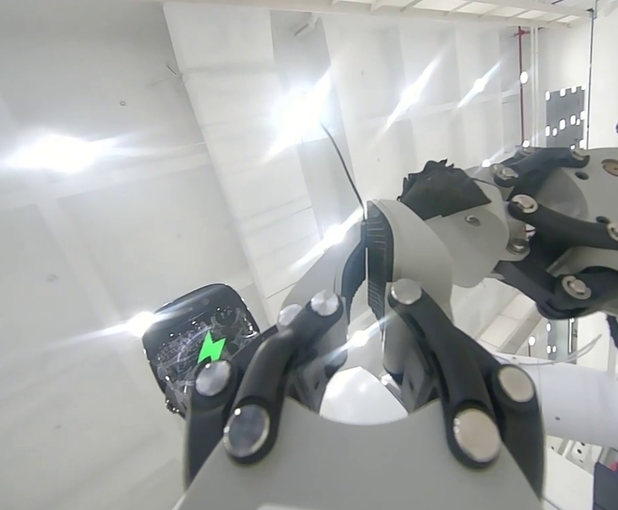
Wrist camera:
Question: Between point [470, 47] and point [358, 474], which is nearer the lens?
1. point [358, 474]
2. point [470, 47]
Answer: 1

Question: Between point [394, 151] and point [36, 28], which is nearer the lens?
1. point [394, 151]
2. point [36, 28]
Answer: 2

Question: What is the depth value of point [396, 17]?
1. 11.7 metres
2. 25.2 metres
3. 5.5 metres
4. 2.5 metres
Answer: 3

Question: Point [292, 93] — depth?
1. 10.2 metres
2. 5.6 metres
3. 18.5 metres
4. 33.6 metres
Answer: 2

Question: distance from camera to point [130, 394]?
1. 5.1 metres
2. 2.6 metres
3. 3.6 metres
Answer: 1

